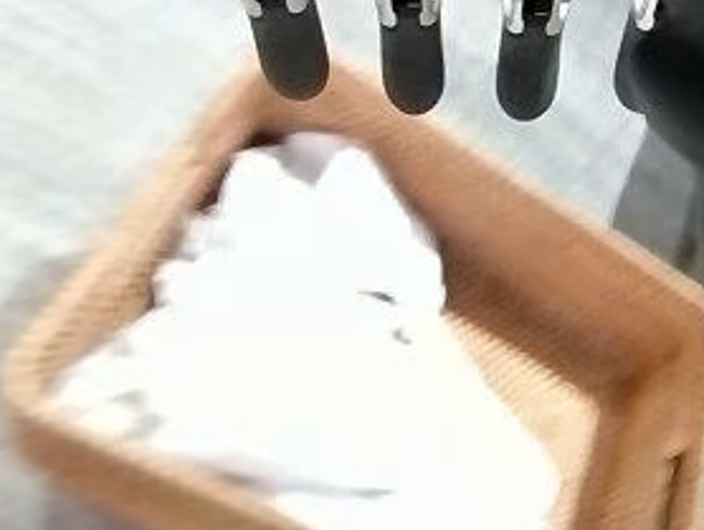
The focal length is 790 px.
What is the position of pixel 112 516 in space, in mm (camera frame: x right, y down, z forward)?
(-160, 170, 561)

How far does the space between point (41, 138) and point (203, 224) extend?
0.23 m

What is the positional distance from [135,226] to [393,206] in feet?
0.58

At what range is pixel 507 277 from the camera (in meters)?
0.57

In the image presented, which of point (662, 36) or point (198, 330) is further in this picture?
point (198, 330)

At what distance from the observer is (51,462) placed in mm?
420

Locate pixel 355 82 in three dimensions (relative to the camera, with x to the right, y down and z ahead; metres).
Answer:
(0.004, -0.119, 0.511)

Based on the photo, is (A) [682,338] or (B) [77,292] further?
(A) [682,338]

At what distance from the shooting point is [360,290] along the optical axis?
48.7 cm

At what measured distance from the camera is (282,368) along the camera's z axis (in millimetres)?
416

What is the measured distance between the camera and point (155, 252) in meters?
0.48

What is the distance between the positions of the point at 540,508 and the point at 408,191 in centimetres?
24.0

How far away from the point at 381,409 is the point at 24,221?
36.2 cm

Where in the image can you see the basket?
(619, 374)

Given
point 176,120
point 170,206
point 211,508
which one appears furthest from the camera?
point 176,120

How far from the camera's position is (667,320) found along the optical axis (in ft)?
1.73

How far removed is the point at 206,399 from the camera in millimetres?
409

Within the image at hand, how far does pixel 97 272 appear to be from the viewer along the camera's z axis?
1.340 feet
